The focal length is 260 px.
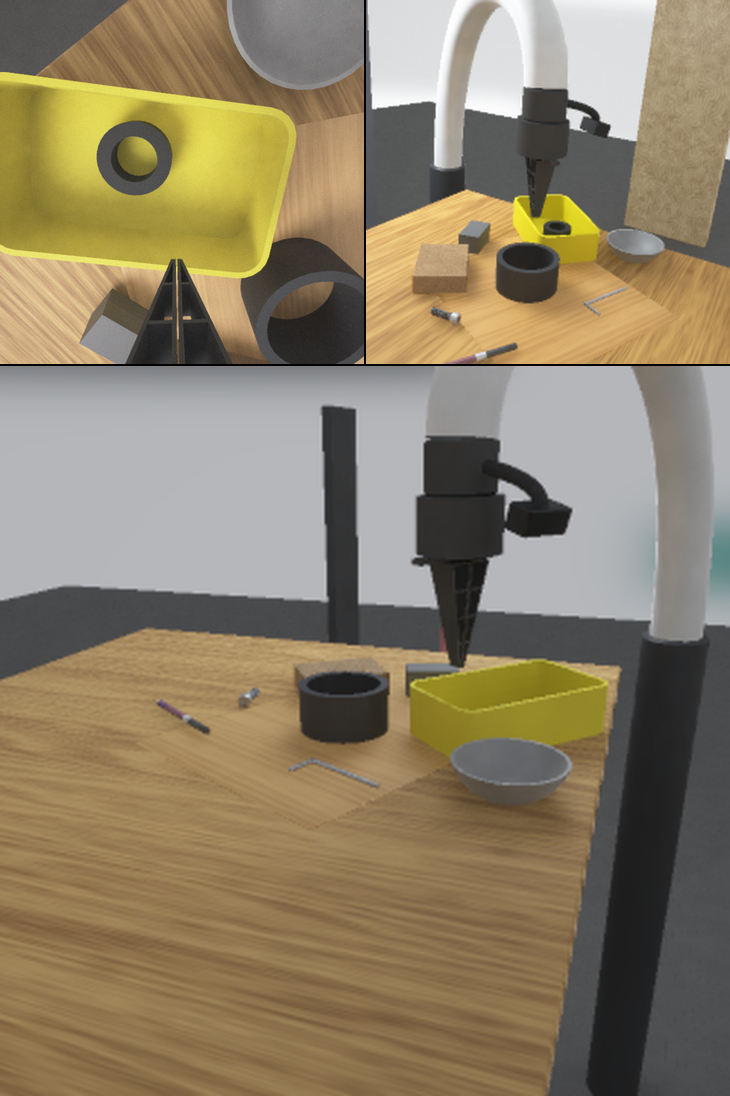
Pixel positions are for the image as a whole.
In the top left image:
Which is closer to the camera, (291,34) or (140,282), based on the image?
(291,34)

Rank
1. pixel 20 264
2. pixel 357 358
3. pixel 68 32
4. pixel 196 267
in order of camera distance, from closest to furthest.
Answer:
pixel 196 267 < pixel 357 358 < pixel 20 264 < pixel 68 32

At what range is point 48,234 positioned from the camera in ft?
0.621

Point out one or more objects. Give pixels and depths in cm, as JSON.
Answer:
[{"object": "block", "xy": [114, 327], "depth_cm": 20.6}, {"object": "bowl", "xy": [299, 40], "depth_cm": 17.9}, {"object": "bin", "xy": [174, 220], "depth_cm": 21.3}]

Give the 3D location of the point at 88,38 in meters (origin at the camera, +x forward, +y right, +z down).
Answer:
(0.180, -0.064, -0.099)

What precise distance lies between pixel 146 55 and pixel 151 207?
113 mm

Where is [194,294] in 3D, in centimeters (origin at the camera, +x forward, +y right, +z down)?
(12.3, 0.6, 5.3)

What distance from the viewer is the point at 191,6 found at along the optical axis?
0.577ft

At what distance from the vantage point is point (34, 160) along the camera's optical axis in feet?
0.652

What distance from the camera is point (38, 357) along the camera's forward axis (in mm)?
253

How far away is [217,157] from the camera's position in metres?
0.200

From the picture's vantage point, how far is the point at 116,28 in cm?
17.9

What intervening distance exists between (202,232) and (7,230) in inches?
5.55

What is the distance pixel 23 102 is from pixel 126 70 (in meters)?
0.075

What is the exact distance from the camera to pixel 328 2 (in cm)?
17.3

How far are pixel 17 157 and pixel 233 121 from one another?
0.511 ft

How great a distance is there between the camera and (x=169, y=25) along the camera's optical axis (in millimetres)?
179

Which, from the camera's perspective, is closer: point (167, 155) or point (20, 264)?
point (167, 155)
